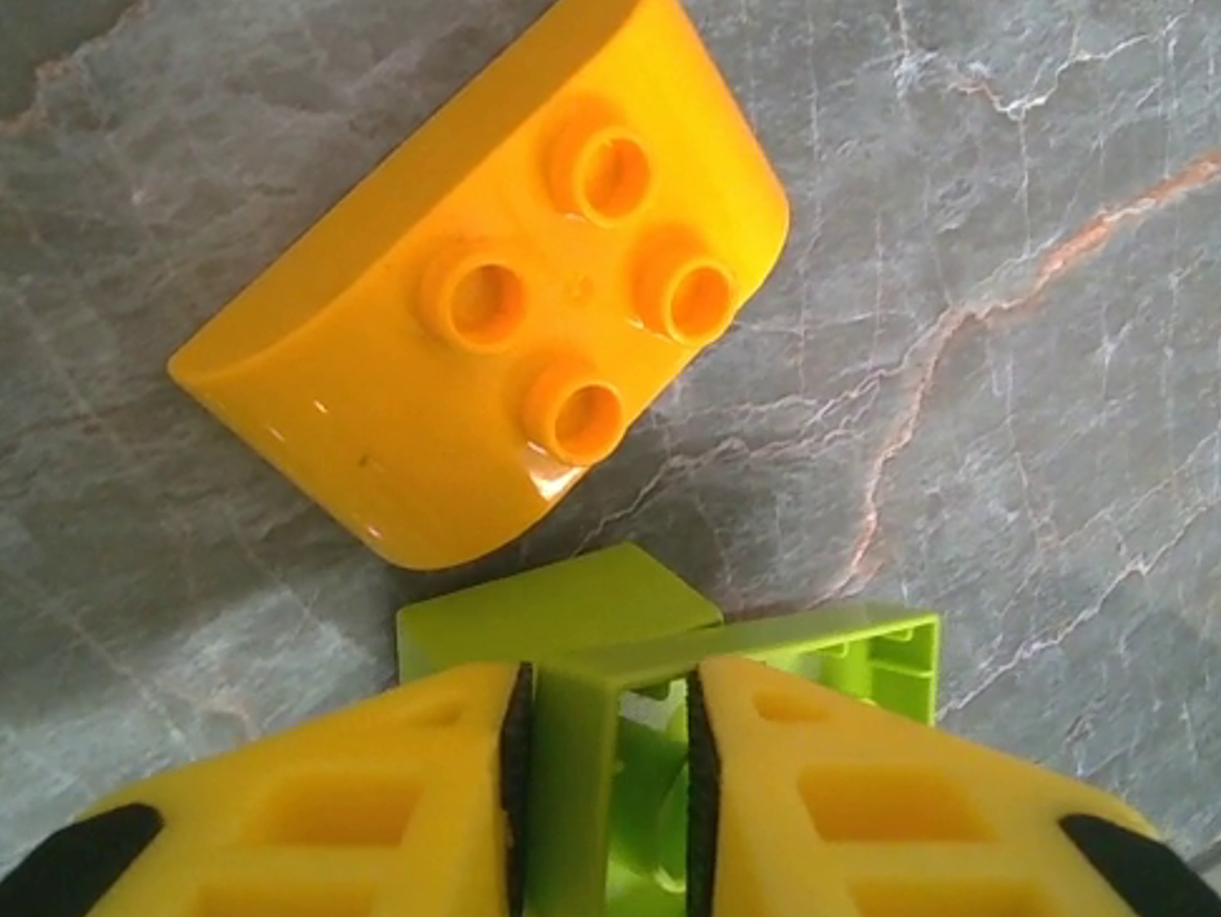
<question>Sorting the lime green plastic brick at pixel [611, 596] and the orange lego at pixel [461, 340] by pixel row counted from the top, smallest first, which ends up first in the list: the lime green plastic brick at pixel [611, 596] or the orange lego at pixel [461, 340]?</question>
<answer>The orange lego</answer>
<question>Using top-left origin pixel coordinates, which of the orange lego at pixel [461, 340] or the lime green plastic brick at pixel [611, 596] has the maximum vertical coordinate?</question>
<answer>The lime green plastic brick</answer>
